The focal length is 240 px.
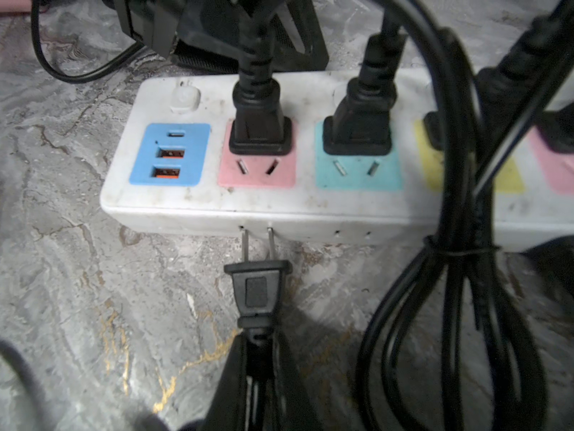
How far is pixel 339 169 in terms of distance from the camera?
106mm

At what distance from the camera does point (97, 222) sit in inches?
5.00

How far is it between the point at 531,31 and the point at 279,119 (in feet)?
0.263

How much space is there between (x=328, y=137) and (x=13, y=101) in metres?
0.241

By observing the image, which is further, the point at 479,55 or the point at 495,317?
the point at 479,55

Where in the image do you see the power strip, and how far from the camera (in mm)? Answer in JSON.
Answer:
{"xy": [189, 201], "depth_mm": 100}

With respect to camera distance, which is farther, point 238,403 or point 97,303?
point 97,303

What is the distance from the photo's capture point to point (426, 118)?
11.1 cm

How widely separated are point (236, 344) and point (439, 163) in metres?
0.104

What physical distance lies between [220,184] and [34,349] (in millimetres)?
116

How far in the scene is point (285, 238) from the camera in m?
0.119

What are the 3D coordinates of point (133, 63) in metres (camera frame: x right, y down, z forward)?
(-0.121, -0.112, 0.176)

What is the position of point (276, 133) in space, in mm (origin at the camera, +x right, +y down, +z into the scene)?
(-5, -33, 103)

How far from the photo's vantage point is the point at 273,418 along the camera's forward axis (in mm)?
62

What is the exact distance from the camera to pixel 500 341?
71 millimetres

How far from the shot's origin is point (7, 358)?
0.101m

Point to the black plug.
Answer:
[258, 287]

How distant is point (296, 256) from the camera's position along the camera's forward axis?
121mm

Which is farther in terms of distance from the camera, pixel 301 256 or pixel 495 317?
pixel 301 256
